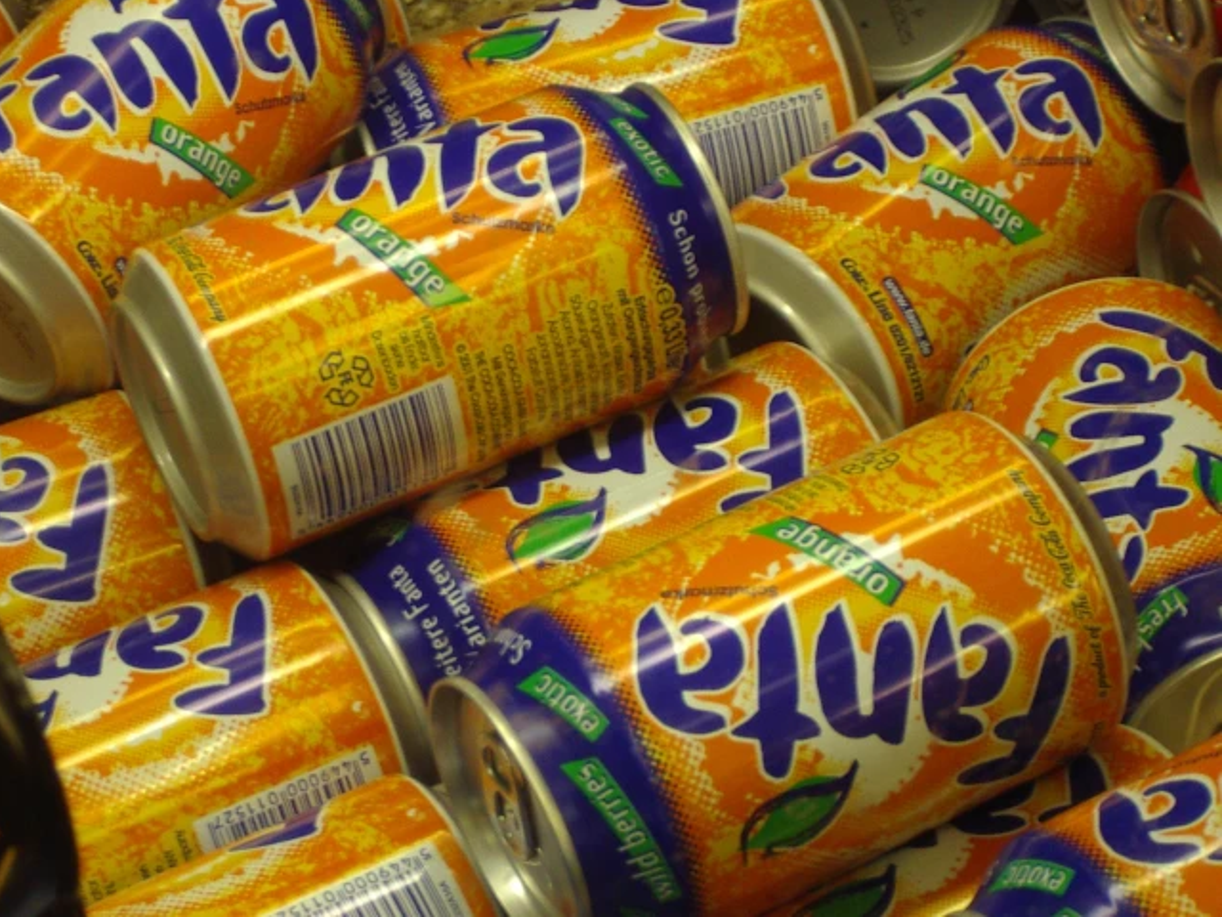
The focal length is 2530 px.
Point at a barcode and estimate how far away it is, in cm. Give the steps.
Pixel: (371, 457)
Edges: (287, 497), (461, 413)
Size in pixels = sqrt((461 - 287)**2 + (497 - 413)**2) = 193 px
True size ~ 3.5 cm
Distance from the camera = focal length * true size / size in pixels = 2530 * 3.5 / 193 = 45.9 cm
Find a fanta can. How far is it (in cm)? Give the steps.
Pixel: (424, 312)
Edges: (144, 426), (716, 191)
Size in pixels = sqrt((716 - 144)**2 + (426 - 191)**2) = 618 px
True size ~ 11.1 cm
Distance from the camera = focal length * true size / size in pixels = 2530 * 11.1 / 618 = 45.4 cm
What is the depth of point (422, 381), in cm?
44.9
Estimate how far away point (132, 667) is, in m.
0.455
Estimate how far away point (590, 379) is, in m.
0.462
